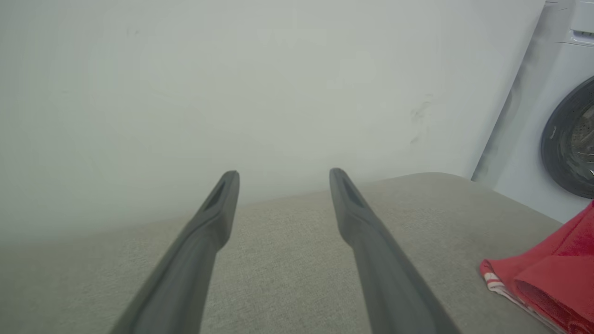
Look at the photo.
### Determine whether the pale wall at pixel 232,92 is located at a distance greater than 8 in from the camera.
Yes

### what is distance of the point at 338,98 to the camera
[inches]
~22.0 in

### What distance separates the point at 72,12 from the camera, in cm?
~30.1 cm

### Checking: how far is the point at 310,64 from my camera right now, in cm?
~49.3 cm

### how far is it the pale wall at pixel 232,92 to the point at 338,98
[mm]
~258 mm

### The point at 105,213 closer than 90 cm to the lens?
Yes

